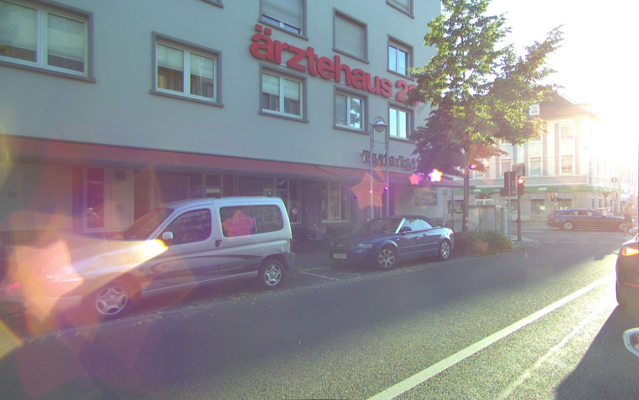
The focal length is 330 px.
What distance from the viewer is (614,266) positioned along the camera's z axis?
4.56 meters

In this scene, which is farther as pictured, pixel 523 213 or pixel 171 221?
pixel 523 213

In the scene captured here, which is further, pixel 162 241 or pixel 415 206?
pixel 415 206

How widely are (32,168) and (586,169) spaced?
44642 mm

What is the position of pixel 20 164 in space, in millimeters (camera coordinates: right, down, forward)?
(-6906, -826, 7500)

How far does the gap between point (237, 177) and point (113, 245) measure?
6246mm

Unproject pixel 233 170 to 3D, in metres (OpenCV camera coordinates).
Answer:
(-2.33, -0.82, 8.66)

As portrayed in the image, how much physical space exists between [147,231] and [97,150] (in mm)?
3995

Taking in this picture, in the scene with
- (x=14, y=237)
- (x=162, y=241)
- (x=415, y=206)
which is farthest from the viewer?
(x=415, y=206)

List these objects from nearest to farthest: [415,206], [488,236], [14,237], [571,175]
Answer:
[14,237], [488,236], [415,206], [571,175]

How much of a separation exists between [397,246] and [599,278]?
4.24 m

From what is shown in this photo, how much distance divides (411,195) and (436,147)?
368 cm

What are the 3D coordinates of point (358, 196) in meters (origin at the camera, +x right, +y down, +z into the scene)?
(1.61, -0.23, 14.23)

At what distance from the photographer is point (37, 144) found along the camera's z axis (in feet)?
23.5

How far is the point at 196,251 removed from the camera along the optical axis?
541 centimetres

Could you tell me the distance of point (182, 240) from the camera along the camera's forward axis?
527cm

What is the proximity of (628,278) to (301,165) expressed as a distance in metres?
9.05

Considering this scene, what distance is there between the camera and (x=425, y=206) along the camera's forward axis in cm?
1740

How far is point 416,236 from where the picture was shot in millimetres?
9131

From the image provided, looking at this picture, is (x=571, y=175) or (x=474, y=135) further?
(x=571, y=175)

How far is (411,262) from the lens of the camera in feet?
30.1

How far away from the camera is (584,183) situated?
35135 millimetres

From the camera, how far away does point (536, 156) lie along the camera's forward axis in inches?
1481
